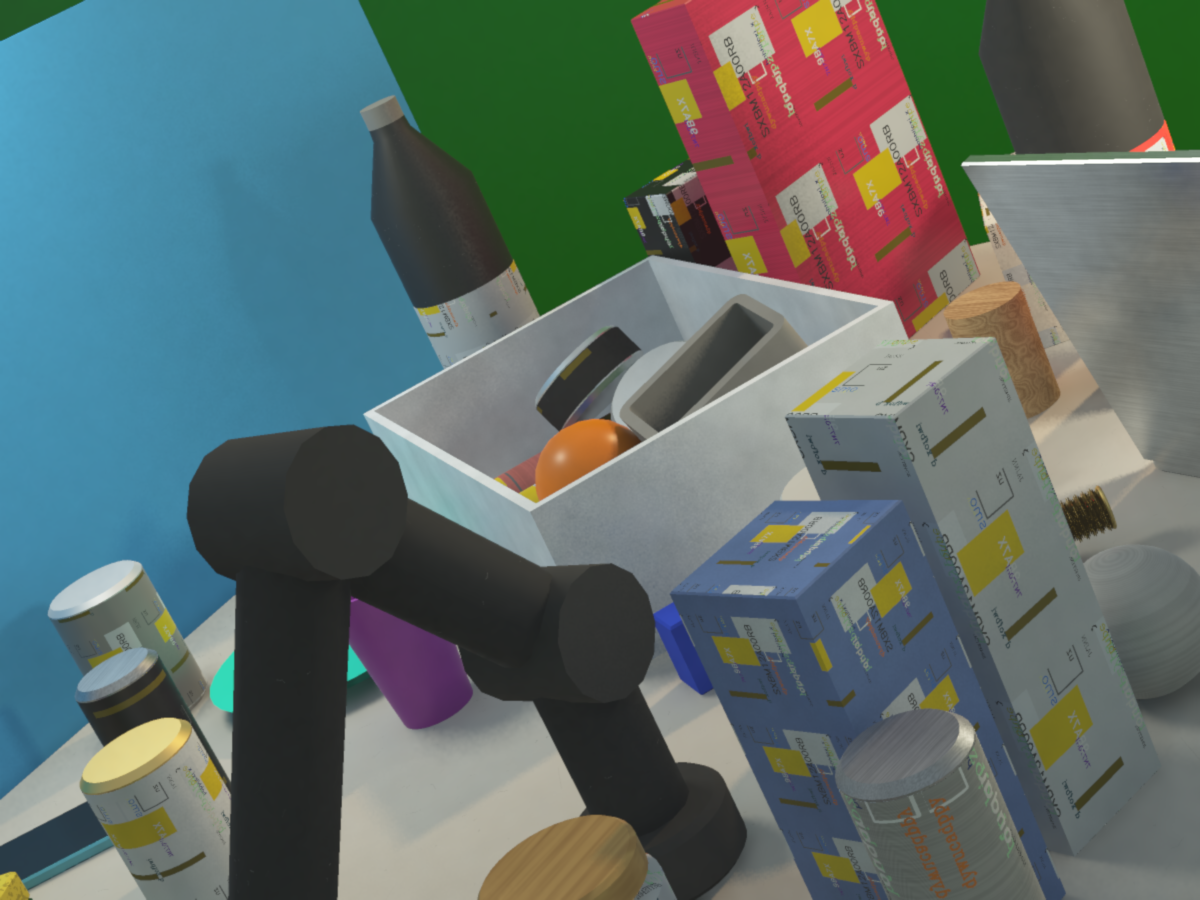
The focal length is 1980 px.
Compute the real length of the can located at (587, 378). No need to be exact.
Answer:
I'd guess 3in.
Which is the more faraway one, the can located at (587, 378) or the ball?
Answer:
Looks like the can.
